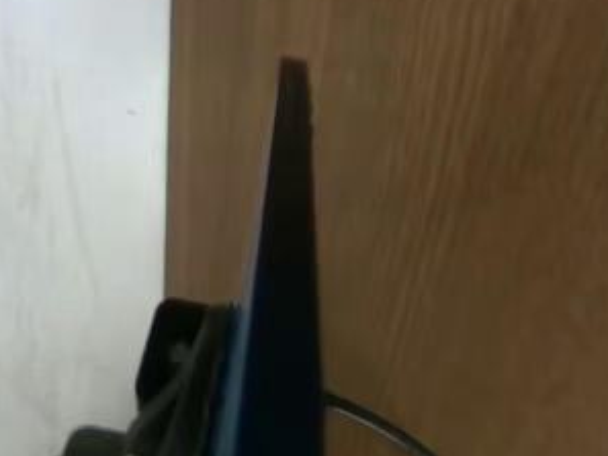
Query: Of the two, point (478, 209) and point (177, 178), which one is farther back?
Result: I'd go with point (177, 178).
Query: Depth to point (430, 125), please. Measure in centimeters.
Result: Roughly 37.6 cm from the viewpoint.
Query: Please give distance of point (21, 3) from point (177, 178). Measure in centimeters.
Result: They're about 18.5 cm apart.
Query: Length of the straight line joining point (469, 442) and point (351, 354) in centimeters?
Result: approx 9.6 cm
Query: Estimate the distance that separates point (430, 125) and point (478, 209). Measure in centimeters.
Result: Looks like 5.2 cm.
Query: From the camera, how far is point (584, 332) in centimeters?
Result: Approximately 34.7 cm.
